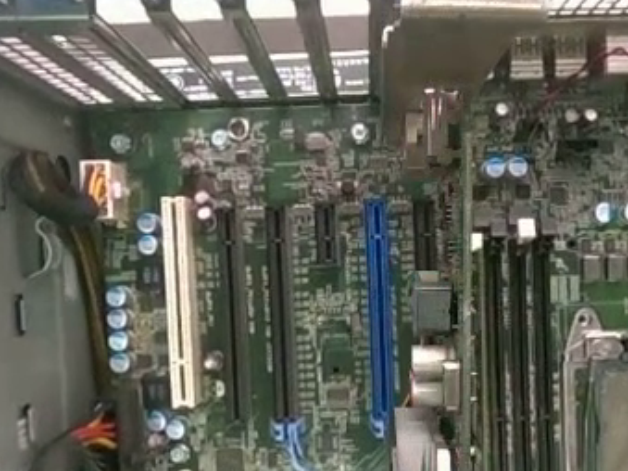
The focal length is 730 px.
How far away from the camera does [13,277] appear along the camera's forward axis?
0.260m

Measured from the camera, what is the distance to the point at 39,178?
257 millimetres

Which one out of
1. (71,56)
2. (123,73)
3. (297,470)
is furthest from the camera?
(297,470)

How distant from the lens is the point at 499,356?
0.300 meters

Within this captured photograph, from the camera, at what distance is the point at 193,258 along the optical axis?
0.310 metres

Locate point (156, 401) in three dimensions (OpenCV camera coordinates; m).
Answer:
(-0.066, 0.070, 0.310)

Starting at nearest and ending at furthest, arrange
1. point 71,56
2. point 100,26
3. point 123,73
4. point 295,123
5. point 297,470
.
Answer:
point 100,26
point 71,56
point 123,73
point 297,470
point 295,123

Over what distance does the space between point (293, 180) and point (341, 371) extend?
3.27 inches

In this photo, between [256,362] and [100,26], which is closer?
[100,26]

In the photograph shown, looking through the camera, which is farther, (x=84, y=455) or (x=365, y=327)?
(x=365, y=327)

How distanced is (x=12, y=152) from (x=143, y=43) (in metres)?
0.065

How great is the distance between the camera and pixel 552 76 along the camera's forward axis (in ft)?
0.994

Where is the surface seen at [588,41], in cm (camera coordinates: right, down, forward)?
(11.0, -7.7, 29.0)

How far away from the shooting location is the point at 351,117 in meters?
0.314

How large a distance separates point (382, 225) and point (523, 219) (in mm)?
57

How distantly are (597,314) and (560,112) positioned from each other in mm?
87

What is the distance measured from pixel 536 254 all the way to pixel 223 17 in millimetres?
159

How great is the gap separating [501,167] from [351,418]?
0.401 ft

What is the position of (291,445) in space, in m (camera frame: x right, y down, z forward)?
(-0.009, 0.086, 0.294)

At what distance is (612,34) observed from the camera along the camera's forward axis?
0.912ft

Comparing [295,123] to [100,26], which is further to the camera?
[295,123]

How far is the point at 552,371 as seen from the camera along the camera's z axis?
11.77 inches

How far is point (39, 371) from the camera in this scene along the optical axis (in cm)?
27.1
